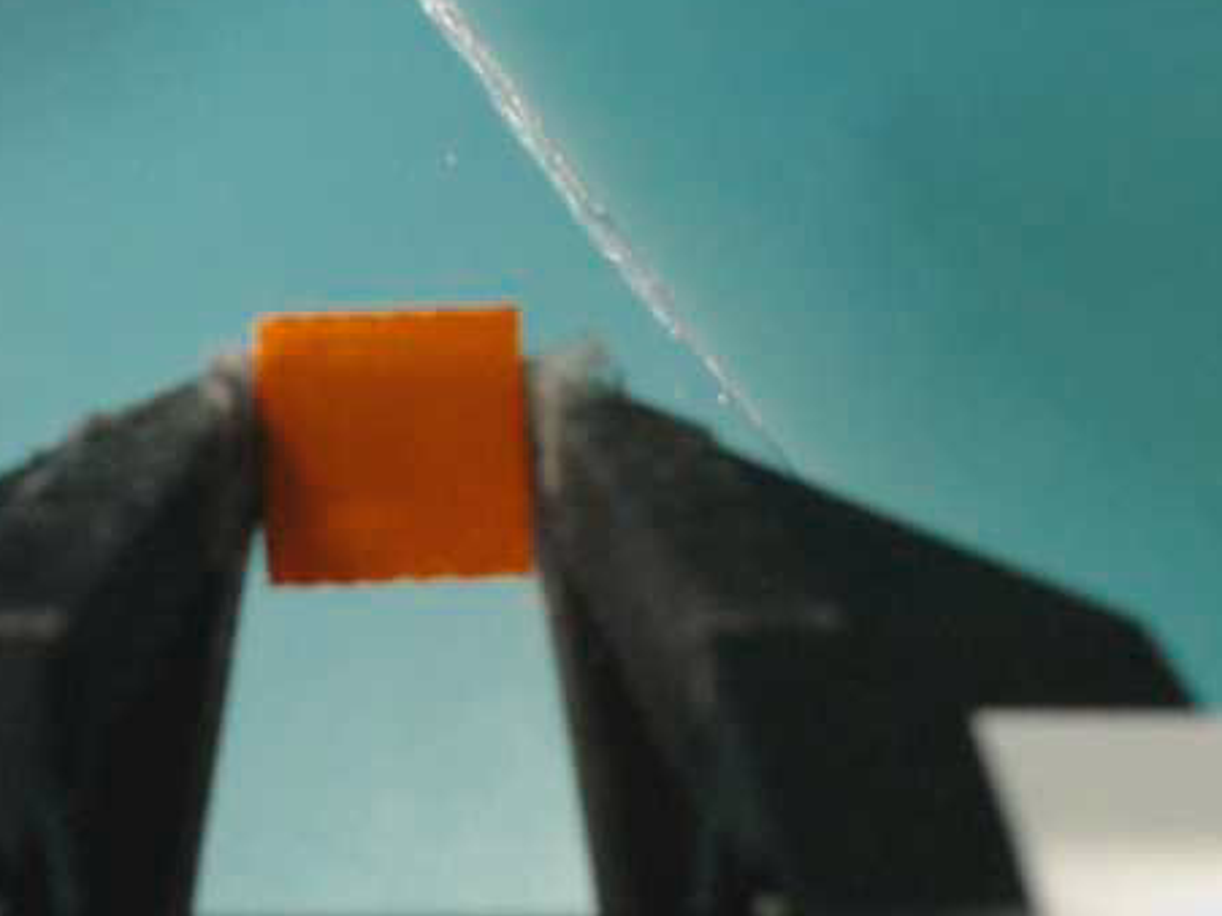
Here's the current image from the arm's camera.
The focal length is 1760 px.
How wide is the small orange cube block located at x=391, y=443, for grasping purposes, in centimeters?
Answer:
about 2.3 centimeters
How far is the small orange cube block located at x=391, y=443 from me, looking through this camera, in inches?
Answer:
about 6.0 inches
